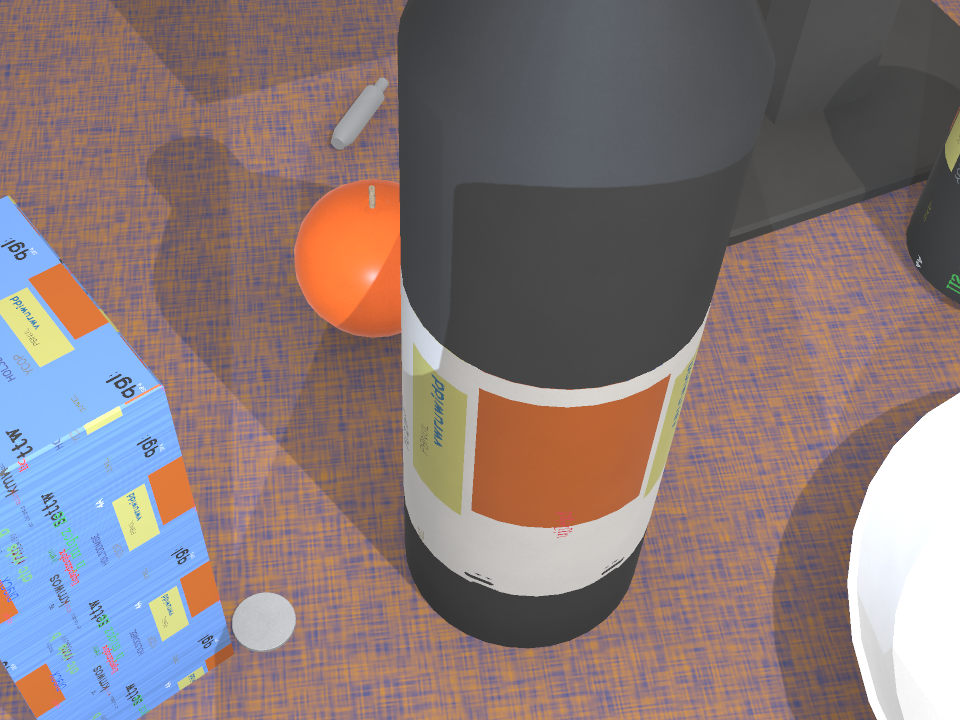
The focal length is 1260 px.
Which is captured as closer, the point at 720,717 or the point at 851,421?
the point at 720,717

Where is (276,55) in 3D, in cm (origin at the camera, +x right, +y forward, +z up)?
(-10.4, 64.6, 15.6)

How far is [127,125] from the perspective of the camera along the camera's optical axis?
609 mm

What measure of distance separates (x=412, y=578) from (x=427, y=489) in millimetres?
77

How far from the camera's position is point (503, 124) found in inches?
10.52

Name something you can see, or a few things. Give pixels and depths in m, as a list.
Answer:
- coin (263, 622): 0.450 m

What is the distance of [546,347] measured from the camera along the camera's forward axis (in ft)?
1.032

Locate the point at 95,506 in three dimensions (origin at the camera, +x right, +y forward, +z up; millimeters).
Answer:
(-102, 334, -39)

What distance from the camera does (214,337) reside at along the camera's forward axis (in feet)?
1.743

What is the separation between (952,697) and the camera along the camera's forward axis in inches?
17.35

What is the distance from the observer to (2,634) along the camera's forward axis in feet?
1.129

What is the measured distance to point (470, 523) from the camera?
1.288 ft

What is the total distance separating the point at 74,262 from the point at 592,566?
0.280 meters

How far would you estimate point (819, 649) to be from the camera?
0.454 m

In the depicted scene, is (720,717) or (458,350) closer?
(458,350)

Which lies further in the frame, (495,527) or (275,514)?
(275,514)

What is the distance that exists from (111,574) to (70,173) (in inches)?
11.23

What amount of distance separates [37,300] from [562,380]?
0.140 metres
